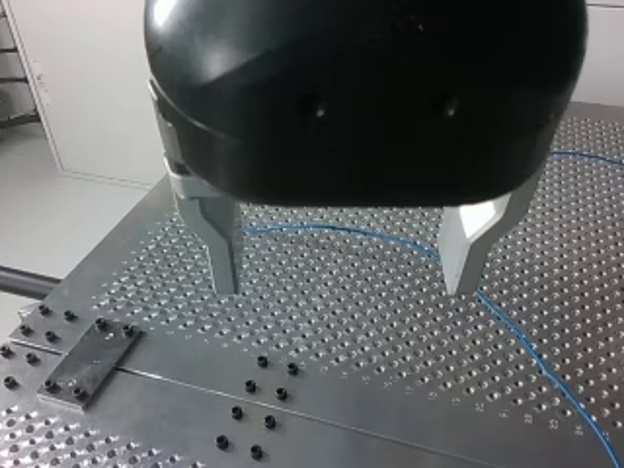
What's the distance from my viewpoint to pixel [507, 437]? Reply in plain English.

19.2 in.

Compared to pixel [369, 361], how much farther from the lens is pixel [550, 240]? Reply in plain English.

Pixel [550, 240] sits 5.7 in further back.

Depth reading at pixel [20, 182]? Reply in plain English.

Around 81.7 in.

What is the Euclidean distance between pixel [507, 437] and pixel [39, 84]? Reply in plain English.

Looks like 73.3 in.

What is the true 3D distance from pixel [550, 240] to pixel [369, 361]? Reply in plain English.

About 11.3 in apart.

How far would I have to move to get from pixel [20, 182] to pixel [106, 160] in a straight line? Reply in plain English.

They're about 13.4 in apart.

